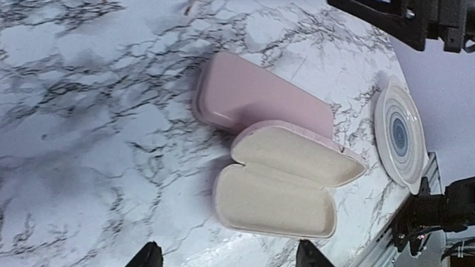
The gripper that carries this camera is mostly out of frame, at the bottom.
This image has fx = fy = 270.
Relative to where the gripper currently aims, the pink case at pixel (239, 94) lies 11 mm right and 5 mm up.
For the fingertips to be even with the pink case at pixel (239, 94), the arm must advance 162 mm.
